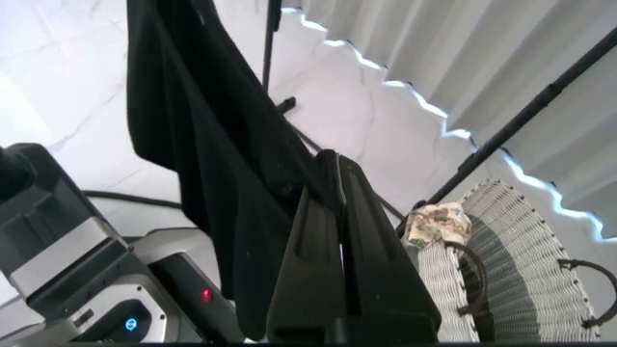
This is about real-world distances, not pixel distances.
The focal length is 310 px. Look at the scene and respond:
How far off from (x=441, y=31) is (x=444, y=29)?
19 mm

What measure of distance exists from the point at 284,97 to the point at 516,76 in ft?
3.065

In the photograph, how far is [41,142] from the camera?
1.109 meters

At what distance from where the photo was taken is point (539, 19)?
1.018 m

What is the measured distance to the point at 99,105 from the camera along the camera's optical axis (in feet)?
4.001

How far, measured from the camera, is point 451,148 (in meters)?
1.444

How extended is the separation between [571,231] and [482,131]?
560 millimetres

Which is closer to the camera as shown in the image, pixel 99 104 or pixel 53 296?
pixel 53 296

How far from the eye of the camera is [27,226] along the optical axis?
1.643 ft

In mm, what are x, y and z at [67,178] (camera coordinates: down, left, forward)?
(9, 423, 550)

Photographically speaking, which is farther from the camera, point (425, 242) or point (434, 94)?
point (434, 94)

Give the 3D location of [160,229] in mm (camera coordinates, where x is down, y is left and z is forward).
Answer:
(143, 368, 789)

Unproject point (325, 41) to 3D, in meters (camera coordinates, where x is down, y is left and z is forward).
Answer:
(-0.708, -0.104, 1.678)

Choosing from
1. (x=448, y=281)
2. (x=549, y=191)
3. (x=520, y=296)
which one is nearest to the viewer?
(x=448, y=281)

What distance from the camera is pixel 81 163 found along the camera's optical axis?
1097 millimetres

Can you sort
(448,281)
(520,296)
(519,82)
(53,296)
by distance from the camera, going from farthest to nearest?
(519,82) > (520,296) > (448,281) > (53,296)

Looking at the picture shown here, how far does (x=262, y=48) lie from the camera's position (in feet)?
5.182

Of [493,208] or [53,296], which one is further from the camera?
[493,208]

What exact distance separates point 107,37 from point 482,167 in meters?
1.803

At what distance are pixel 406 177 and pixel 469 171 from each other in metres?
0.535

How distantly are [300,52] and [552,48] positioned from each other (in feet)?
3.466

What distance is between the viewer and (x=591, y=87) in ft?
3.413

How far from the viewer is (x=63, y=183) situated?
53.5 cm
